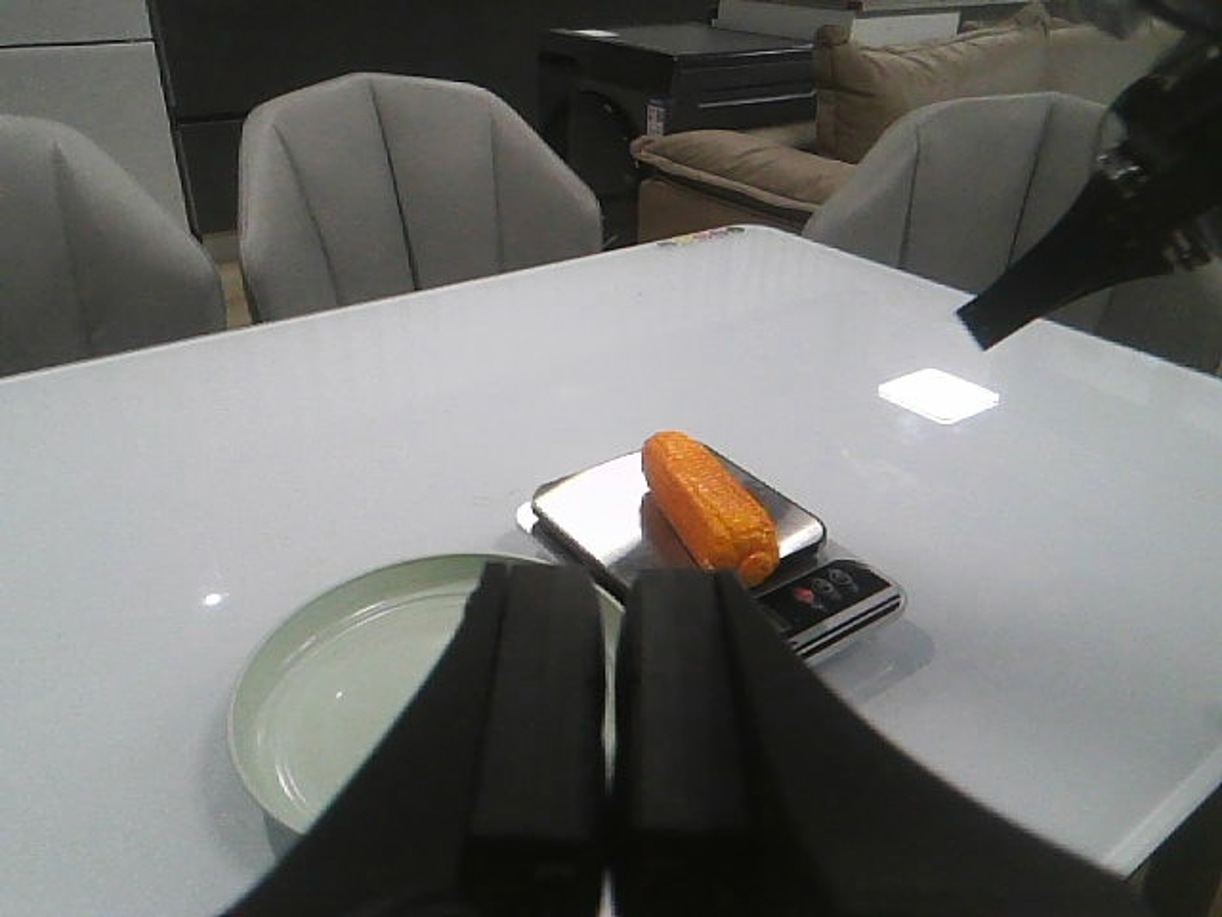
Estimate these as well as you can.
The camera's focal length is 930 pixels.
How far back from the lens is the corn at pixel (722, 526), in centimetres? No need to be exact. 49cm
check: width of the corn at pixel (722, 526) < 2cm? No
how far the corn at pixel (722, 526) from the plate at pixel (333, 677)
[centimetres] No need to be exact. 21cm
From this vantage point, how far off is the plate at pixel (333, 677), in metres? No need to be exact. 0.47m
